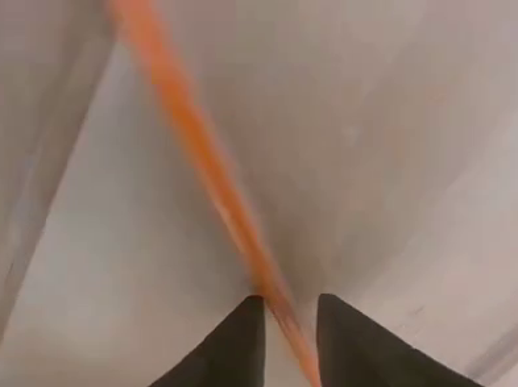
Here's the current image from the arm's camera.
Depth aside, aligning with the thin orange stick near x=208, y=171 needs a move of 0.020 meters left and 0.038 meters up.
